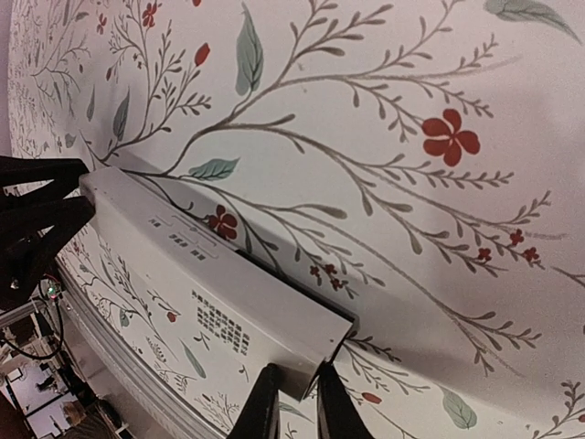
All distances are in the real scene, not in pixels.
distance between the spot at (356, 390) and the spot at (183, 286) ... 0.079 meters
the spot at (177, 123) to the spot at (435, 91) depth separation ... 0.053 meters
depth at the spot at (324, 337) ... 0.089 meters
the spot at (128, 162) distance from viewpoint ... 0.152 meters
range to the spot at (356, 390) ... 0.111 meters
camera-to-spot at (376, 405) distance ... 0.108 meters
